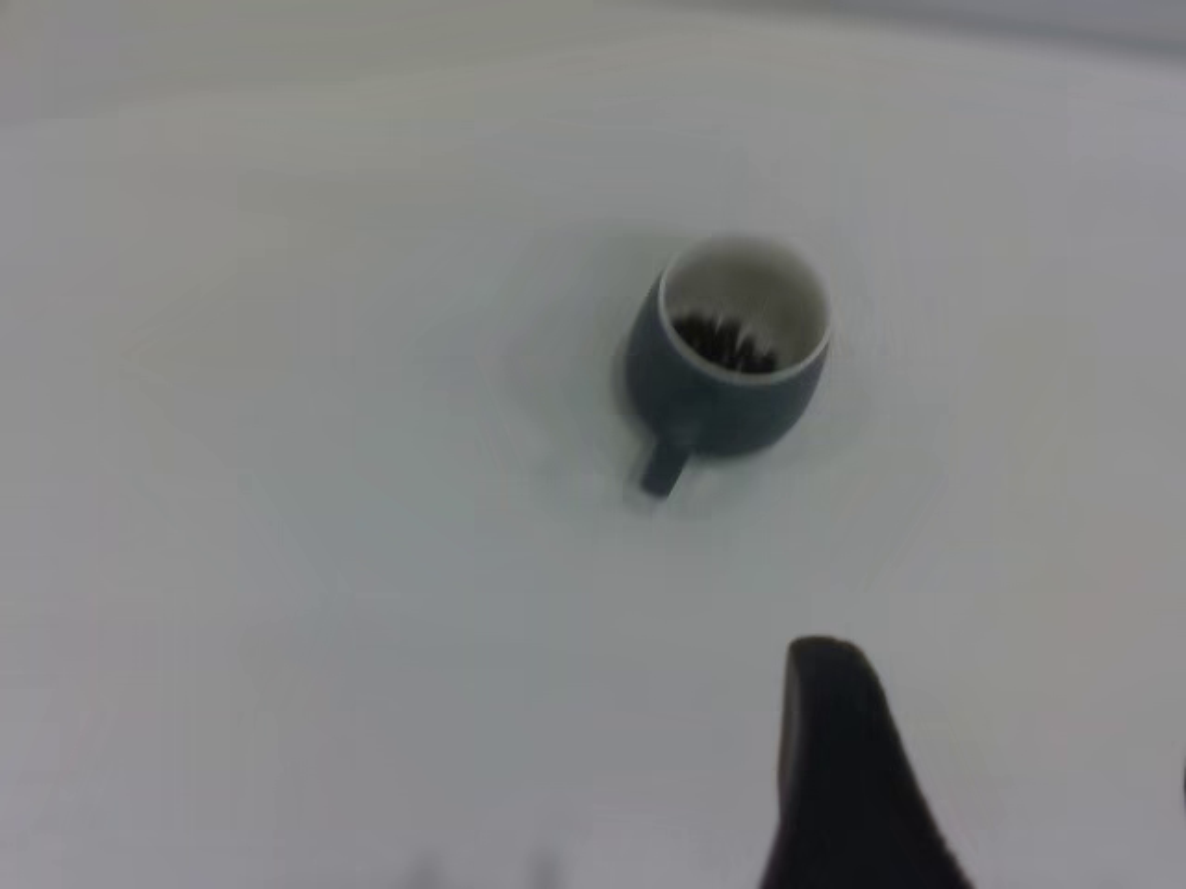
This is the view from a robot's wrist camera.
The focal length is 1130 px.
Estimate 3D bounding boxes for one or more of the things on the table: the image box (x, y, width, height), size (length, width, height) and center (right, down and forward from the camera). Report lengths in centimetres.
- dark gray mug: [625, 237, 207, 261]; [10.2, 8.9, 6.2]; [6.0, -4.2, 50.9] cm

